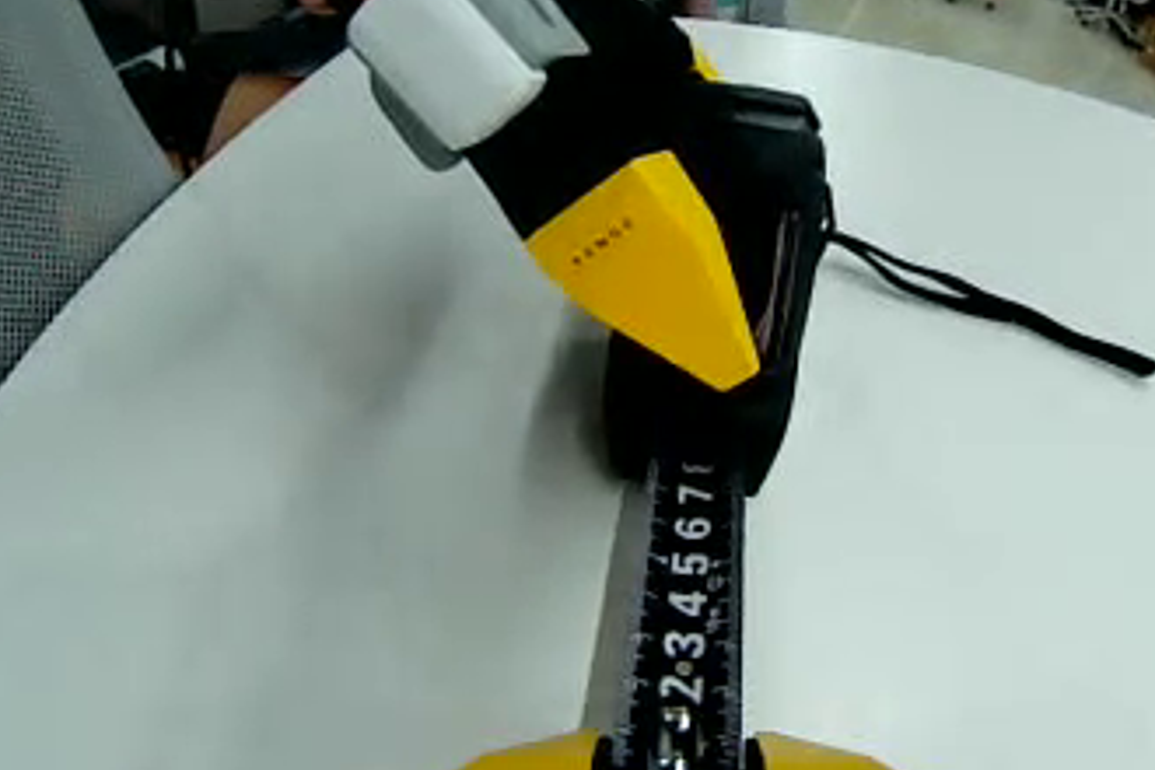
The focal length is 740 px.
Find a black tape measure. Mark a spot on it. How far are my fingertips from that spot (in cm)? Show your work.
Where the fingertips would meet: at (704, 720), depth ≈ 12.5 cm
Black tape measure: at (680, 740), depth ≈ 11.8 cm
Ahead = object depth - fingertip depth = 11.8 - 12.5 = -0.7 cm
Right of the fingertips ≈ -0.4 cm
Down from the fingertips ≈ 0.0 cm
Total distance = √(ahead² + right² + down²) = √((-0.7)² + (-0.4)² + 0.0²) = 0.8 cm
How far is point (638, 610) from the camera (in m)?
0.137
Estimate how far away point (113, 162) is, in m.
0.265
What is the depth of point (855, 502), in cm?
19.5
